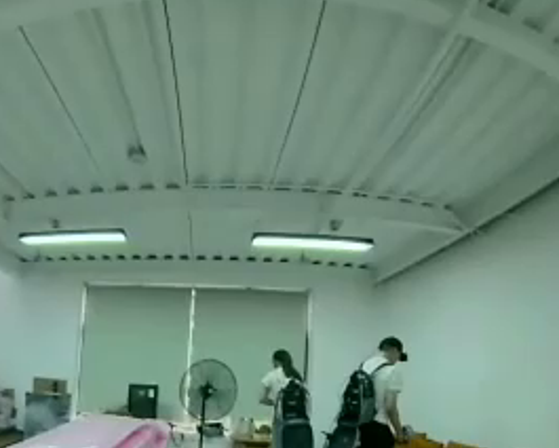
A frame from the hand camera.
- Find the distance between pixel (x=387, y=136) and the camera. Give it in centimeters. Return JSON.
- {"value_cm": 249.1}
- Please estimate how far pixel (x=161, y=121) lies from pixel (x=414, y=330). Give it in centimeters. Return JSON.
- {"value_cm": 363.3}
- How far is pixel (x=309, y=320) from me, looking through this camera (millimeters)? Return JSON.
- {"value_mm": 4634}
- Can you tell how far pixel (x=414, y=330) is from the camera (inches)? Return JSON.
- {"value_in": 158.2}
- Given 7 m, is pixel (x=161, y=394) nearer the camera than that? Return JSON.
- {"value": true}
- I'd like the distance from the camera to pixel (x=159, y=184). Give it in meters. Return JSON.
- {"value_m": 2.820}
